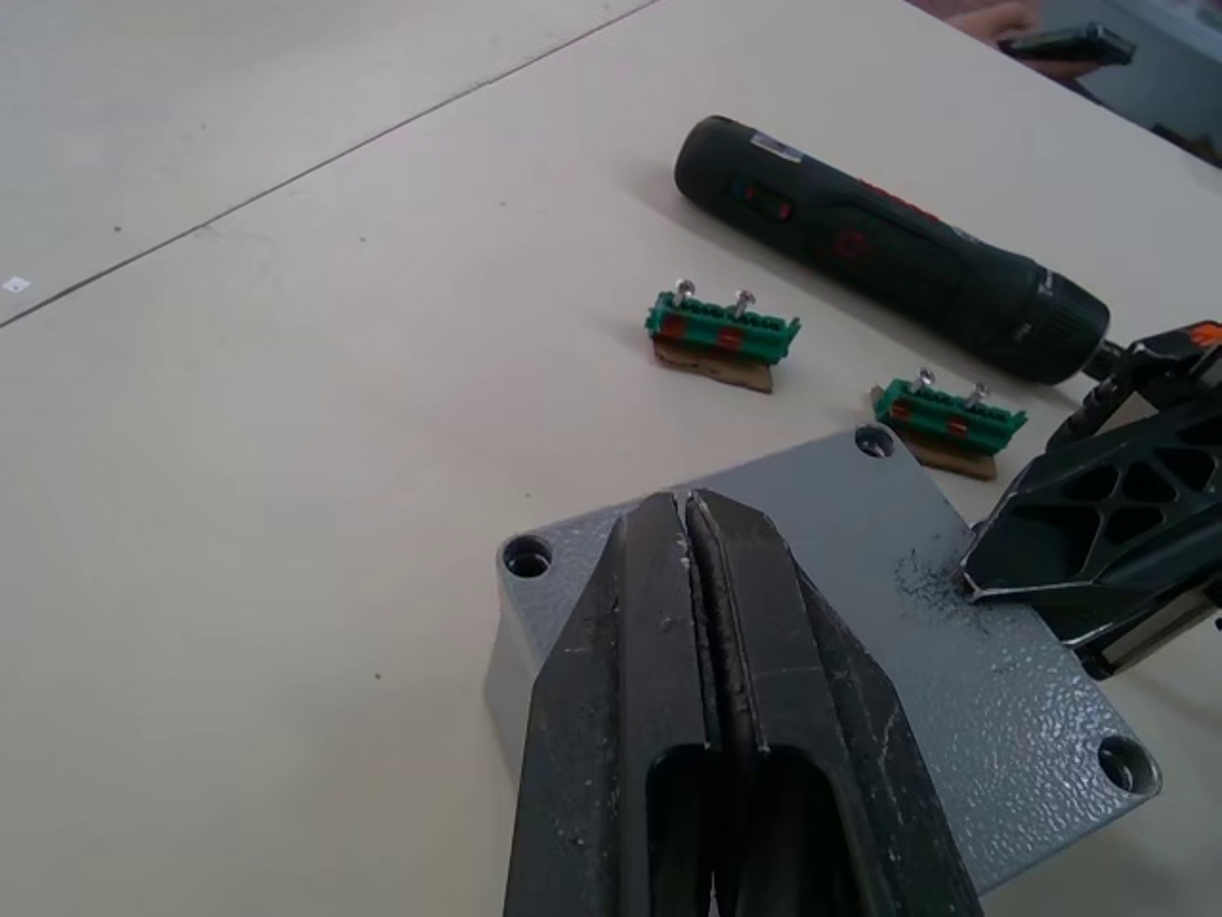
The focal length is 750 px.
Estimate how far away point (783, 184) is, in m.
0.272
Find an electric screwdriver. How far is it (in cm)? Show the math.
Position in the image: (1003, 306)
Edge pixels: (682, 147), (1094, 353)
Size in pixels = √((1094 - 682)² + (353 - 147)²) = 461 px
Actual size ≈ 17.0 cm
Depth = focal length · actual size / size in pixels = 750 · 17.0 / 461 = 27.7 cm
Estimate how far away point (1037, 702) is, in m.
0.112
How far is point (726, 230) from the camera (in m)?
0.298
